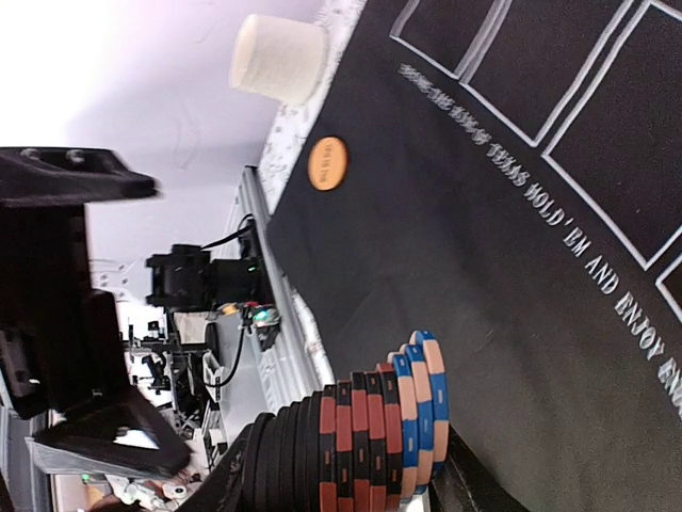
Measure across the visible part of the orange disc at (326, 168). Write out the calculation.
Actual size ~ 5.0 cm
Opposite edges: (323, 190), (332, 137)
Apparent size = sqrt((332 - 323)**2 + (190 - 137)**2) = 54 px
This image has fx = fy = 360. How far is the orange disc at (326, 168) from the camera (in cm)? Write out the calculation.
Depth = focal length * actual size / apparent size = 360 * 5.0 / 54 = 33.3 cm
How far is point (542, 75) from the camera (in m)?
0.145
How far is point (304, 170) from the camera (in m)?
0.358
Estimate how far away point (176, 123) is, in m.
0.509
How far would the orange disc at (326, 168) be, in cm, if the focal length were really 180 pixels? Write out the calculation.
Depth = focal length * actual size / apparent size = 180 * 5.0 / 54 = 16.7 cm
